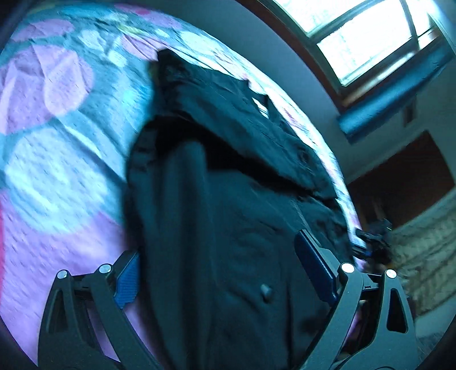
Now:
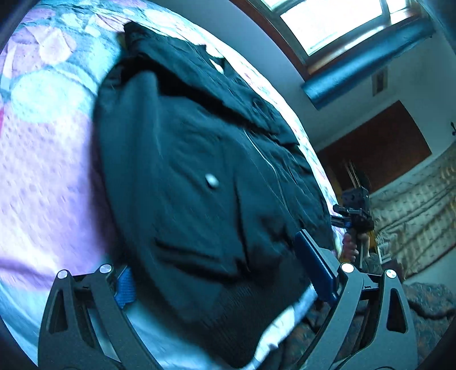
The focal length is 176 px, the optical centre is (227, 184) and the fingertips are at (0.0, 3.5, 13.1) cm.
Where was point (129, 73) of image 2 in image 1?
[168, 142]
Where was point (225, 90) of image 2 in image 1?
[275, 147]
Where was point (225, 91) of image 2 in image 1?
[275, 151]
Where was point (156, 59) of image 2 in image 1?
[202, 123]
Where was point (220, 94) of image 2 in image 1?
[273, 159]
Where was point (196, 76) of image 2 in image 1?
[249, 138]
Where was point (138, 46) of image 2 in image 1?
[178, 98]
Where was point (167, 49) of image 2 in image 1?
[214, 101]
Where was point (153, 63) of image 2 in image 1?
[198, 128]
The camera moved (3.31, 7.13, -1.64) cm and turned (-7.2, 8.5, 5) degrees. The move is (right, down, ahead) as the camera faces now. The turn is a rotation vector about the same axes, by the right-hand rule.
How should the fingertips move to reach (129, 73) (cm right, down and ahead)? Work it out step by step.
Same point in image 1: (168, 142)
Lens distortion: too large to triangulate
Depth ≈ 13.7 cm
Right of the camera ≈ -10.3 cm
Down from the camera ≈ -11.9 cm
Offset = (right, down, depth) − fingertips = (-10.3, -11.9, 13.7) − (0.0, 3.5, 13.1) = (-10.3, -15.4, 0.6) cm
Would closing now pinch that exact spot? no
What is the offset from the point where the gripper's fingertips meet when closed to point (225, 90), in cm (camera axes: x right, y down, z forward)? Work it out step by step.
Same point in image 1: (275, 147)
Lens distortion: too large to triangulate
Depth ≈ 27.2 cm
Right of the camera ≈ -0.3 cm
Down from the camera ≈ -16.4 cm
Offset = (right, down, depth) − fingertips = (-0.3, -16.4, 27.2) − (0.0, 3.5, 13.1) = (-0.3, -19.9, 14.1) cm
Would closing now pinch that exact spot? no
